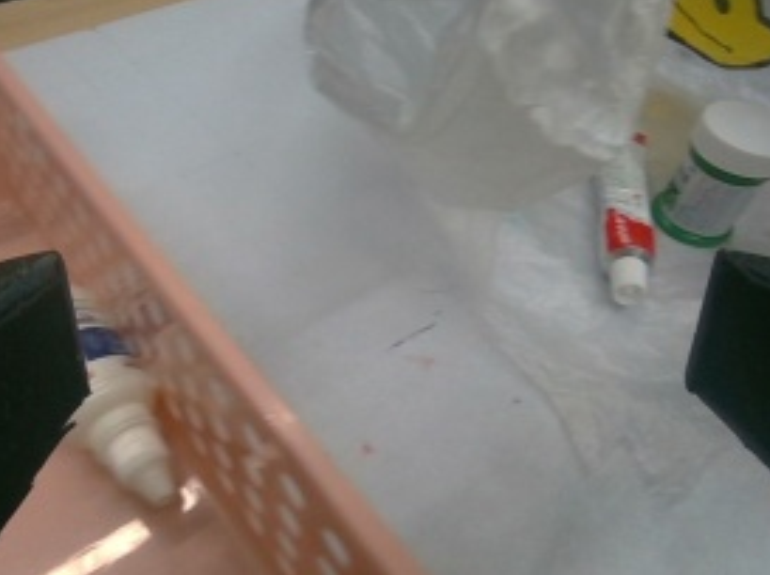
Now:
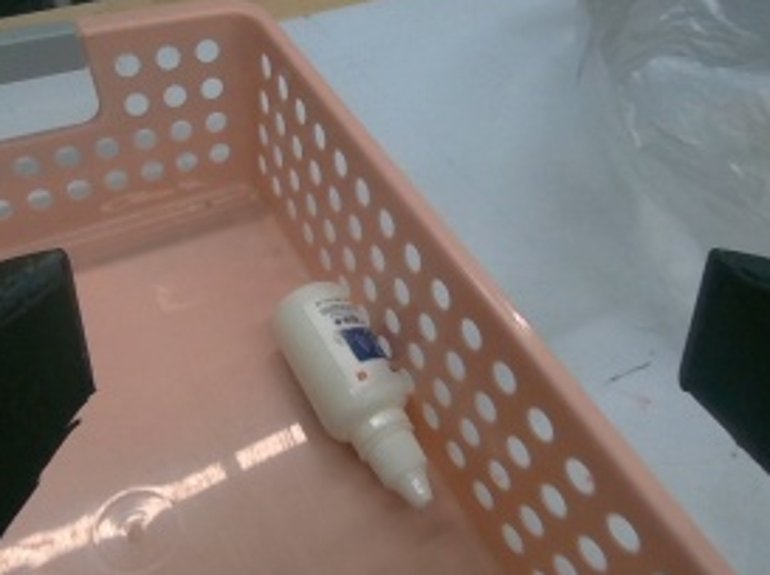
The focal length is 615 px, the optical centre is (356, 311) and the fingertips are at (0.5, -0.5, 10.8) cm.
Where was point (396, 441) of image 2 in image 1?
[129, 438]
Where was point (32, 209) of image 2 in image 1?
out of view
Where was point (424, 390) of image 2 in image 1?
[163, 382]
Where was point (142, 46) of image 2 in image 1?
out of view
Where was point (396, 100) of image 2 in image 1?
[182, 99]
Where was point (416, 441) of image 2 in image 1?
[156, 435]
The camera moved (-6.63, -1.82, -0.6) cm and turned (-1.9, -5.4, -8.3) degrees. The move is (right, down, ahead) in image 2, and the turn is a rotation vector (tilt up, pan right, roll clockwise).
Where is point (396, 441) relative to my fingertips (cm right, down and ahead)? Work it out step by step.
Same point in image 1: (129, 438)
Lens distortion: small
With the camera's turn undone = (129, 438) rotated by (1.9, 5.4, 8.3) degrees = (180, 385)
Disparity in x = 180 - 396 = -216 px
Pixels from centre = 180 - 356 = -176 px
Depth = (focal length × move right - pixels from centre × move ahead) / disparity = (615 × (-6.63) - (-176) × (-0.6)) / (-216) = (-4077.45 - 105.6) / (-216) = -4183.05 / (-216) = 19.4 cm
Right of the camera = (x - centre x) × depth / focal length = (396 - 356) × 19.4 / 615 = 1.3 cm
Down from the camera = (y - centre y) × depth / focal length = (441 - 311) × 19.4 / 615 = 4.1 cm
Offset = (right, down, depth) - fingertips = (1.3, 4.1, 19.4) - (0.5, -0.5, 10.8) = (0.8, 4.6, 8.6) cm
Between the fingers? no
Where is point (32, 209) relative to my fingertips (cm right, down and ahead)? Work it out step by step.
Same point in image 1: out of view, so can't triangulate
Depth ≈ 24.1 cm
Right of the camera = (x - centre x) × depth / focal length = (32 - 356) × 24.1 / 615 = -12.7 cm
Down from the camera = (y - centre y) × depth / focal length = (209 - 311) × 24.1 / 615 = -4.0 cm
Offset = (right, down, depth) - fingertips = (-12.7, -4.0, 24.1) - (0.5, -0.5, 10.8) = (-13.2, -3.5, 13.3) cm
Between the fingers? no
